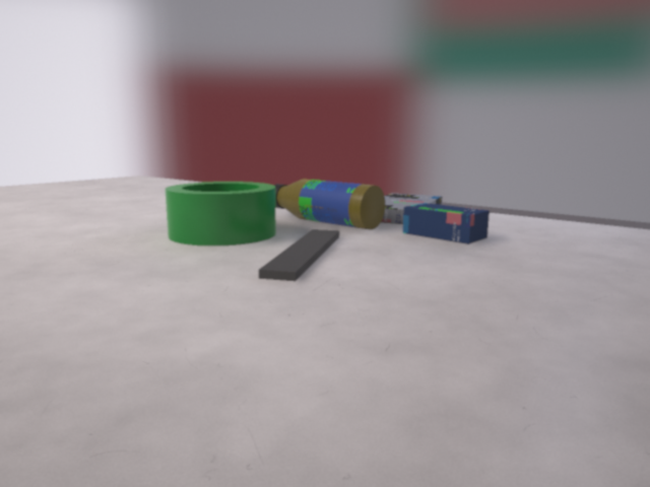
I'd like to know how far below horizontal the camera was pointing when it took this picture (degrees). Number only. 13
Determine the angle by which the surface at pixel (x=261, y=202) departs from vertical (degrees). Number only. 0
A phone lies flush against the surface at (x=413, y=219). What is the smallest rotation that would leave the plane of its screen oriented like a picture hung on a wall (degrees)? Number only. 0
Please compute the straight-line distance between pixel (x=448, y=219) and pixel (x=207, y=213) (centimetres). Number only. 22.6
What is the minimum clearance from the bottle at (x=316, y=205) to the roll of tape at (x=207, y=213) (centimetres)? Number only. 4.3
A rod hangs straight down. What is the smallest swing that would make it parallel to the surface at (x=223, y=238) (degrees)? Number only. 0
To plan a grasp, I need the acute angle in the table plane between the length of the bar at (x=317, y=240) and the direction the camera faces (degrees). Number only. 13
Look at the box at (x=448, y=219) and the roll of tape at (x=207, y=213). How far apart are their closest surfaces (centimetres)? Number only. 13.0
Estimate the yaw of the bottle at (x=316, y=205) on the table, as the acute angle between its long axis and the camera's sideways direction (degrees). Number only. 40
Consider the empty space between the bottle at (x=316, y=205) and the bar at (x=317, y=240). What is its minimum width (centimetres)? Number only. 3.3
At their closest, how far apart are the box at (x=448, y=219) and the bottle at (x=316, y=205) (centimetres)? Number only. 3.5
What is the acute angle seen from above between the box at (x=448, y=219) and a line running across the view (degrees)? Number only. 43
